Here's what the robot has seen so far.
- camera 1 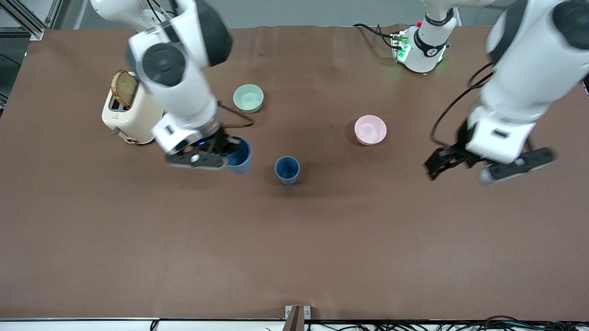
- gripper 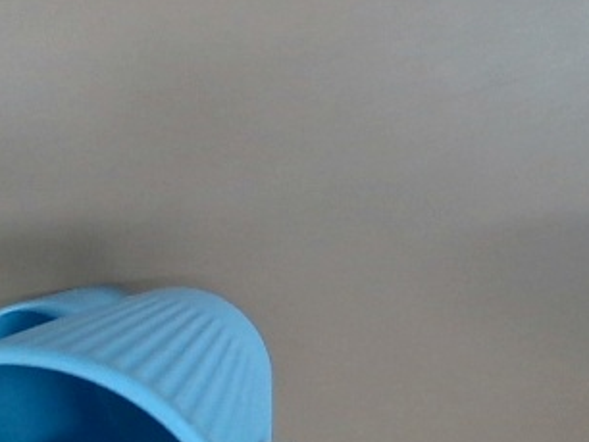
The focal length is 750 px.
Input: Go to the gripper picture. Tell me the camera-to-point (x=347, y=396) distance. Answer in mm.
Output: 493 millimetres.
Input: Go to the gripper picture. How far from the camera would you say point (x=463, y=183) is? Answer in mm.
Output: 472 millimetres.
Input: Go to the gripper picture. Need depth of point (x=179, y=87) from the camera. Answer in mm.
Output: 470 millimetres.
